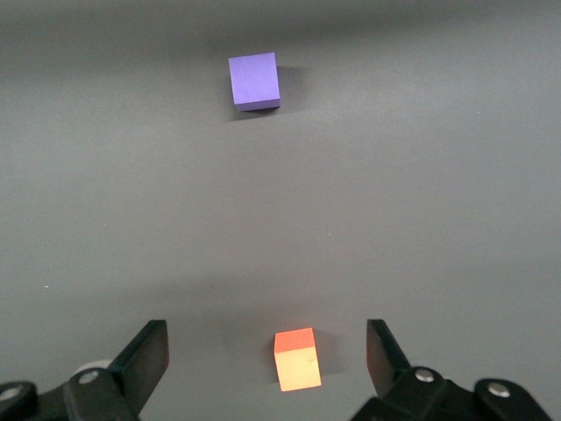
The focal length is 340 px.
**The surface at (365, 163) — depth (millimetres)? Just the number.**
519

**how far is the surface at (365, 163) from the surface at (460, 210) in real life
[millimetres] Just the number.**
168

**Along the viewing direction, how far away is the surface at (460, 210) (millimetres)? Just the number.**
527

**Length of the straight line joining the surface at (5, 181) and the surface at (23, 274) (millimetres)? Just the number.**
153

